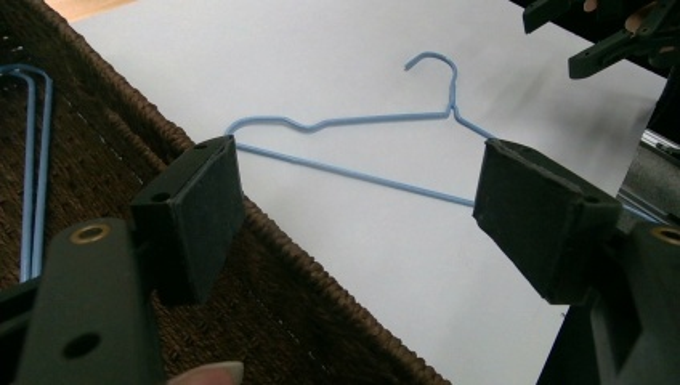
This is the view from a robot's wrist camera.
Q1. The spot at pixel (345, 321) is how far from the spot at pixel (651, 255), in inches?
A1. Estimated: 3.2 in.

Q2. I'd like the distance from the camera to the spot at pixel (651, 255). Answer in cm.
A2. Depth: 6.3 cm.

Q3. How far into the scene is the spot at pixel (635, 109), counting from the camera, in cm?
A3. I'd estimate 40.4 cm.

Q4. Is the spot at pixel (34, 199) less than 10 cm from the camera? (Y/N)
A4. N

